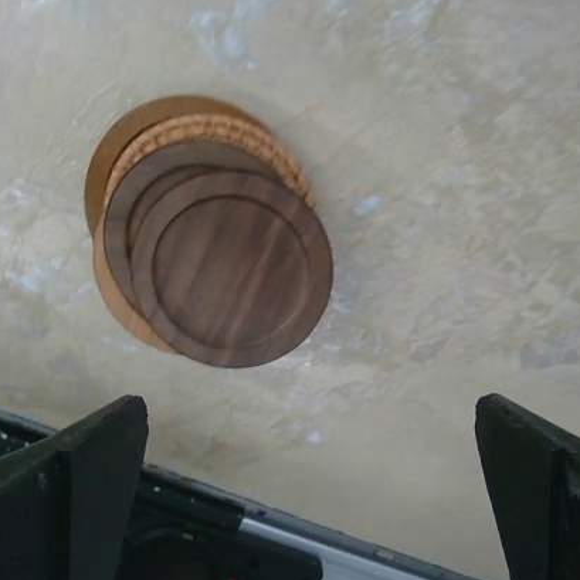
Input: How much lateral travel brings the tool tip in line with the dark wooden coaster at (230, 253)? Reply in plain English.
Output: I need to move sideways to line up with the dark wooden coaster at (230, 253), and the move is 3.6 cm to the left.
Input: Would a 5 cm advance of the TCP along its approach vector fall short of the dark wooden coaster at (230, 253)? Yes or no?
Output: Yes
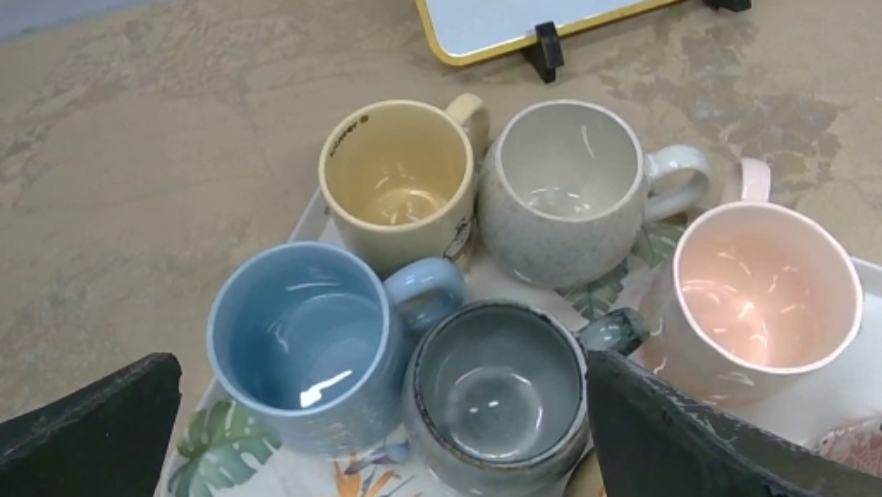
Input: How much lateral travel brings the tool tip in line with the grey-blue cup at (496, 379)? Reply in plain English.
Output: I need to move sideways to line up with the grey-blue cup at (496, 379), and the move is 5.3 cm to the right.
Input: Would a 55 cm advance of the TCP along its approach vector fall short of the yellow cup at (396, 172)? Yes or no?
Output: No
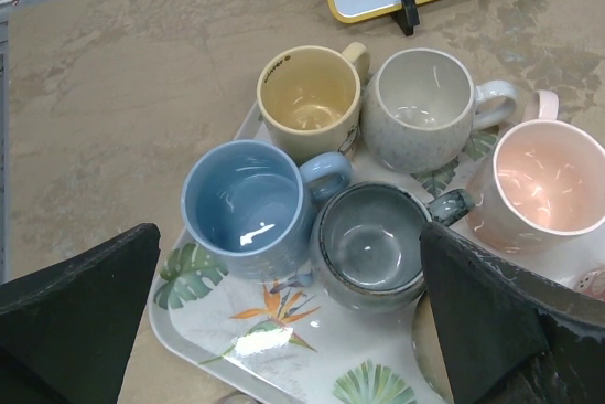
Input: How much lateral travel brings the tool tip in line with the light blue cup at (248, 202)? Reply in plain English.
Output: I need to move sideways to line up with the light blue cup at (248, 202), and the move is 4.8 cm to the left.
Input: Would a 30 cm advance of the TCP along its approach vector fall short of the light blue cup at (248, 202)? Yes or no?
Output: No
